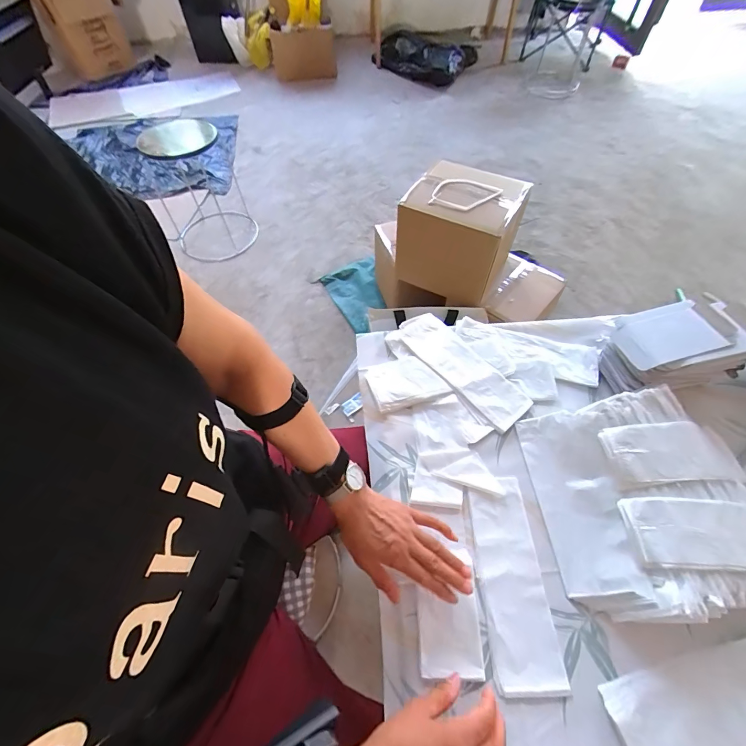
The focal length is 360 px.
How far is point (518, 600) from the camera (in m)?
0.483
